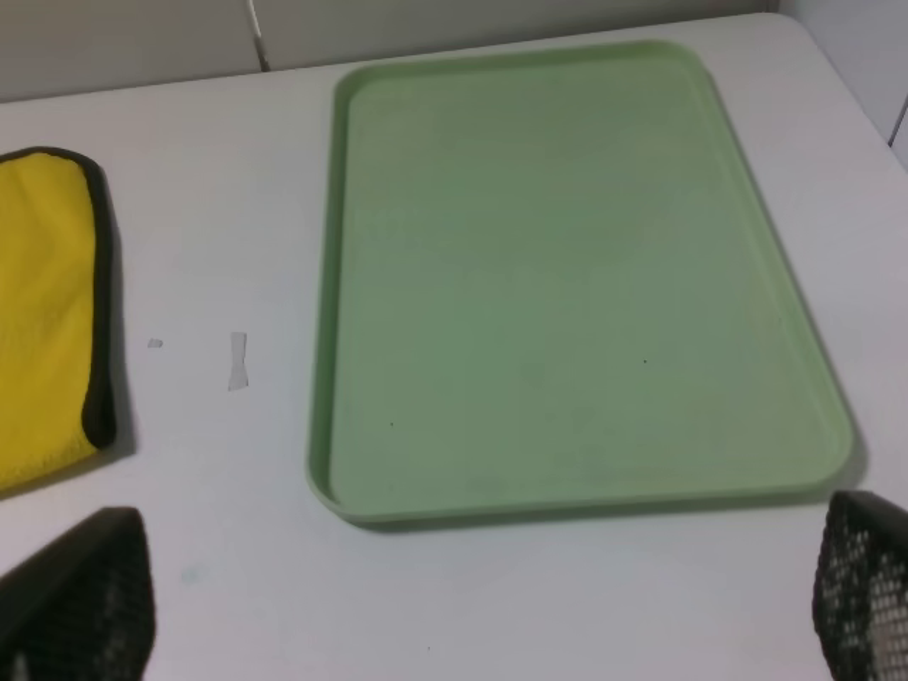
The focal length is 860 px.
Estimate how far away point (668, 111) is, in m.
0.619
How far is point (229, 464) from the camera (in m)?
0.445
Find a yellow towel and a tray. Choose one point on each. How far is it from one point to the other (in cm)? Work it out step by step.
Yellow towel: at (54, 216), depth ~ 56.0 cm
Tray: at (562, 325), depth ~ 49.7 cm
Gap across the image ~ 32.7 cm
Depth gap = 56.0 - 49.7 = 6.3 cm
Total distance = sqrt(gap across the image**2 + depth gap**2) = sqrt(32.7**2 + 6.3**2) = 33.3 cm
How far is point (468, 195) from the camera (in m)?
0.570
